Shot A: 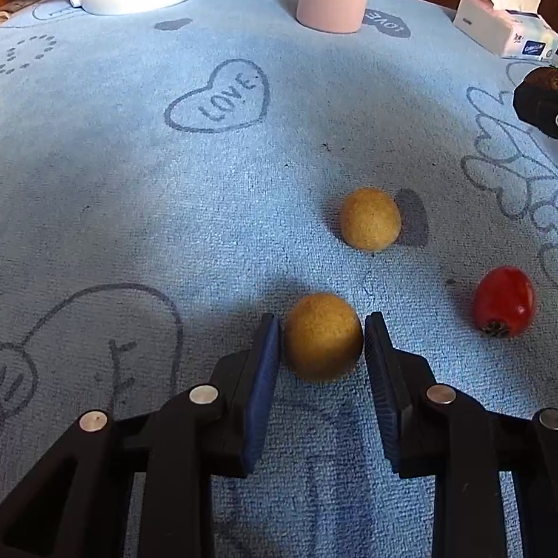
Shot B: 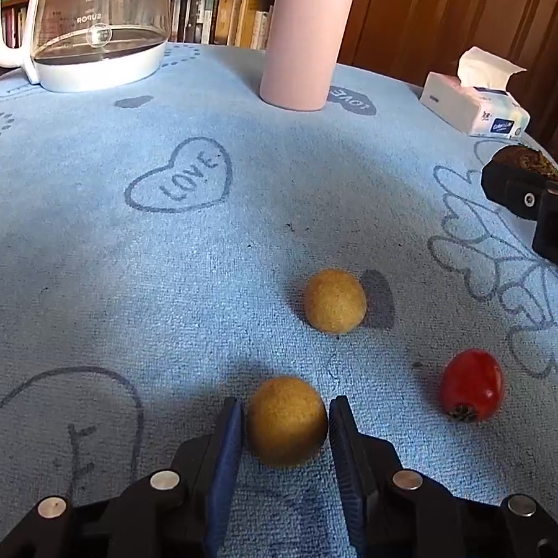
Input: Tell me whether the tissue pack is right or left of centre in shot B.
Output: right
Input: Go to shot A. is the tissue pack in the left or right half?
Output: right
